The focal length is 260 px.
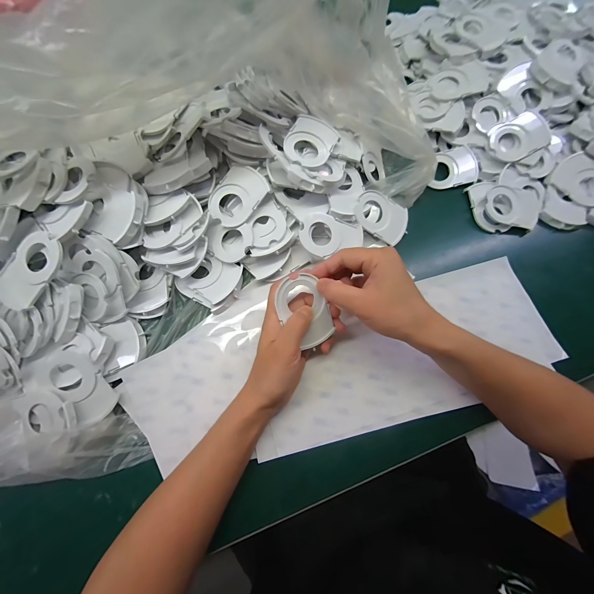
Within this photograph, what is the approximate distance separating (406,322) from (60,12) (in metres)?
0.320

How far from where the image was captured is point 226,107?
30.3 centimetres

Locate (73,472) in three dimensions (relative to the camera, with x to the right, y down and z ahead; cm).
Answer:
(-20.7, 16.3, 24.2)

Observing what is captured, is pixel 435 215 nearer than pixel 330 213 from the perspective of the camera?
No

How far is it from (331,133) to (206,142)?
15.2 centimetres

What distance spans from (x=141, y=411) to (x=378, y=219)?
357mm

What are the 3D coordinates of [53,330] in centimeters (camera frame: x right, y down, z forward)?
(-25.3, 3.5, 27.2)

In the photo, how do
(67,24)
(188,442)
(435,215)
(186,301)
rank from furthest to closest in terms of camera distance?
(435,215)
(186,301)
(188,442)
(67,24)

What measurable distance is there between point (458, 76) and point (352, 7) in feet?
0.619

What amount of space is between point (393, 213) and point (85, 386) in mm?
403

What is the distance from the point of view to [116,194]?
0.282m

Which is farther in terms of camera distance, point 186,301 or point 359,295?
point 186,301

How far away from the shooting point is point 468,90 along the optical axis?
0.366 meters

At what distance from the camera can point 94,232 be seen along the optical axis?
28.2 centimetres

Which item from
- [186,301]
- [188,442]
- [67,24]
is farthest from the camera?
[186,301]

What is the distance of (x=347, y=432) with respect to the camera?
0.926ft

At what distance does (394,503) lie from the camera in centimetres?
33.7

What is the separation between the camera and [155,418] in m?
0.279

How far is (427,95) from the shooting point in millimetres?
379

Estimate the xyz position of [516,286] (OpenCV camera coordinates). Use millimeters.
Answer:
(278, -13, 331)

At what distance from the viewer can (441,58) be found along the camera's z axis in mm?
395

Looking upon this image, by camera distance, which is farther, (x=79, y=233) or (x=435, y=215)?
(x=435, y=215)

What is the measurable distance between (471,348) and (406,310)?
6.6cm
